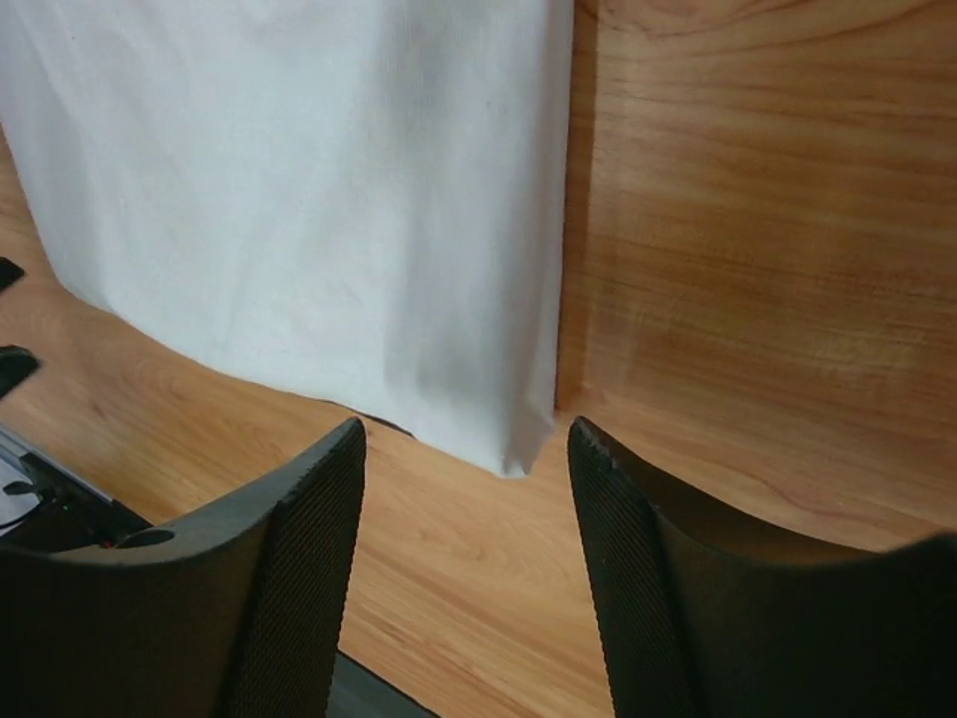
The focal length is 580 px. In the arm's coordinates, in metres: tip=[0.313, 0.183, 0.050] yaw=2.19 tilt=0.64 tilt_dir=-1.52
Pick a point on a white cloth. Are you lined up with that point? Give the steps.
White cloth: pixel (310, 190)
Where the gripper would land if it went straight down: (483, 420)
Offset right in the image ≈ -0.056 m
Offset up in the image ≈ 0.053 m
Image right, in the arm's axes = (cos(yaw), sin(yaw)) = (cos(2.19), sin(2.19)) = (-0.580, 0.814)
Image up, in the arm's axes = (-sin(yaw), cos(yaw)) = (-0.814, -0.580)
Move = offset right × image right + offset up × image up = -0.056 × (-0.580, 0.814) + 0.053 × (-0.814, -0.580) = (-0.011, -0.076) m
Target = tip + move = (0.313, 0.183) + (-0.011, -0.076) = (0.302, 0.107) m
Length of the move = √((-0.011)² + (-0.076)²) = 0.077 m
Lined up (within 0.02 m)? 0.077 ≥ 0.02, so no
